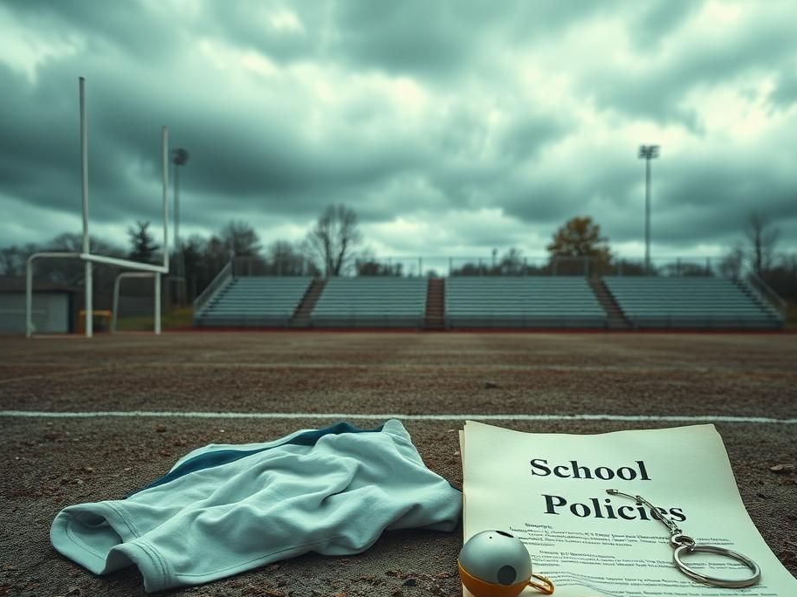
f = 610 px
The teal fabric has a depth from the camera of 44.6 cm.
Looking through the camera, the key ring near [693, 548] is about 42.3 cm away.
